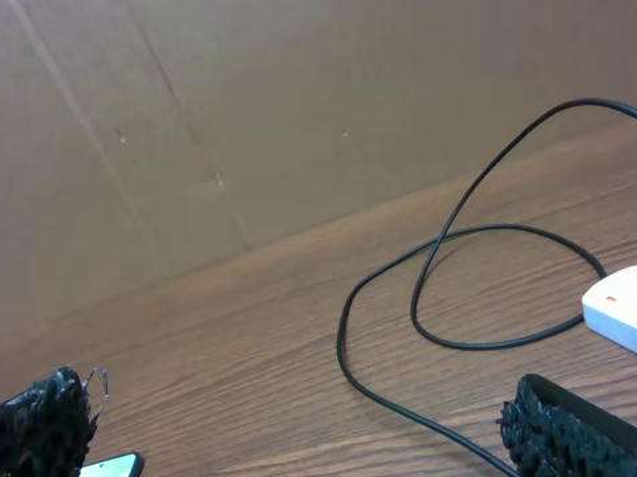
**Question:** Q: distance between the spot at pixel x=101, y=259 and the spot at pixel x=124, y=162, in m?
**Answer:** That's roughly 0.171 m.

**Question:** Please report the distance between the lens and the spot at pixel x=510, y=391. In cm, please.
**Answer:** It's 29.0 cm away.

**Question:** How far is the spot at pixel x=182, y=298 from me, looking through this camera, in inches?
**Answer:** Somewhere near 23.9 in.

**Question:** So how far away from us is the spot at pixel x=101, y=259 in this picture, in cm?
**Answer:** It's 68.0 cm away.

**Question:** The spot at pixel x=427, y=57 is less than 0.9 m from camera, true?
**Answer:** Yes.

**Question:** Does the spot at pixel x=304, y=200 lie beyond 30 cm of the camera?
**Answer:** Yes.

